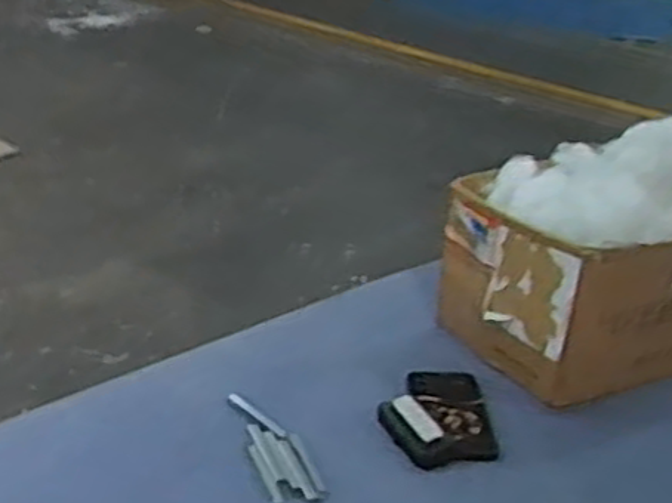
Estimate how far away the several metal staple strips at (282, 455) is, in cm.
102.3
